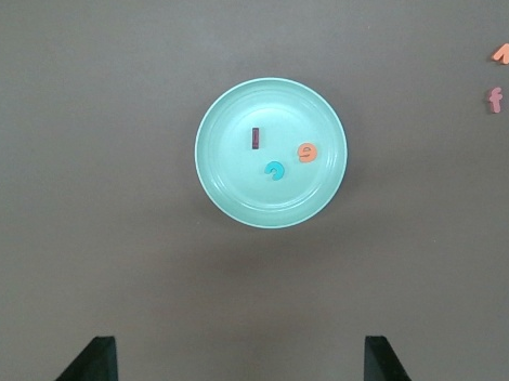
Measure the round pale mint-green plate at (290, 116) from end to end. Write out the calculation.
Actual size ≈ 19.7 cm
Opposite edges: (195, 153), (346, 153)
Size in pixels = 346 - 195 = 151 px
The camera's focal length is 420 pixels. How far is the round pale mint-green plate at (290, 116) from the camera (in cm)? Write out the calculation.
Depth = focal length · actual size / size in pixels = 420 · 19.7 / 151 = 54.8 cm
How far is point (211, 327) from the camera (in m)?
0.620
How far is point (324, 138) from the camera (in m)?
0.556
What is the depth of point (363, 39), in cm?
54.3
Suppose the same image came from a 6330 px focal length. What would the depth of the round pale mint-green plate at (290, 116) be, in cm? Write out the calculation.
Depth = focal length · actual size / size in pixels = 6330 · 19.7 / 151 = 825.8 cm
